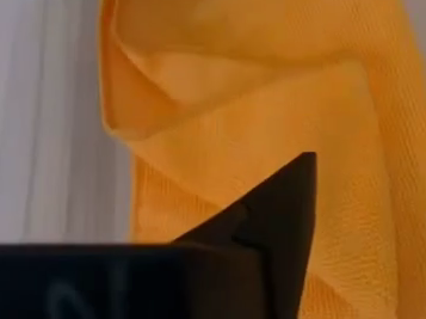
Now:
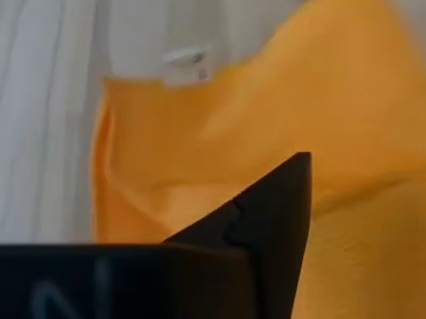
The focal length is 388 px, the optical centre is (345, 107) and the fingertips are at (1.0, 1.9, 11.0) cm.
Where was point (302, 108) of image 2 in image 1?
[284, 1]
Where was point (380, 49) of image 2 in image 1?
out of view
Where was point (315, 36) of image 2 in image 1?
out of view
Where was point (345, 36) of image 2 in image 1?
out of view
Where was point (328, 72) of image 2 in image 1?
out of view
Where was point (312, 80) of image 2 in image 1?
out of view
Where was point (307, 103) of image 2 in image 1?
out of view
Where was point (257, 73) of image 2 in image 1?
out of view
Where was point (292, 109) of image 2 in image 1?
[276, 1]
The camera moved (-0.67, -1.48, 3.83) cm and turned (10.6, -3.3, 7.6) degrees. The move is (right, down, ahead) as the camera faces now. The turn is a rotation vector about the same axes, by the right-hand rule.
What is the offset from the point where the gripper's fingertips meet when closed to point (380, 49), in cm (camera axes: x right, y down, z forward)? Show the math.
Match in image 1: out of view, so can't triangulate
Depth by eye ≈ 17.5 cm
Right of the camera = (x - centre x) * depth / focal length = (380 - 345) * 17.5 / 388 = 1.6 cm
Down from the camera = (y - centre y) * depth / focal length = (49 - 107) * 17.5 / 388 = -2.6 cm
From the fingertips = (right, down, depth) - fingertips = (1.6, -2.6, 17.5) - (1.0, 1.9, 11.0) = (0.6, -4.5, 6.5) cm
Would closing now pinch that exact spot? no
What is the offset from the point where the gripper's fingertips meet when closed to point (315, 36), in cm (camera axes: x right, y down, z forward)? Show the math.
Match in image 1: out of view, so can't triangulate
Depth by eye ≈ 18.3 cm
Right of the camera = (x - centre x) * depth / focal length = (315 - 345) * 18.3 / 388 = -1.4 cm
Down from the camera = (y - centre y) * depth / focal length = (36 - 107) * 18.3 / 388 = -3.3 cm
From the fingertips = (right, down, depth) - fingertips = (-1.4, -3.3, 18.3) - (1.0, 1.9, 11.0) = (-2.4, -5.2, 7.3) cm
Would closing now pinch that exact spot? no
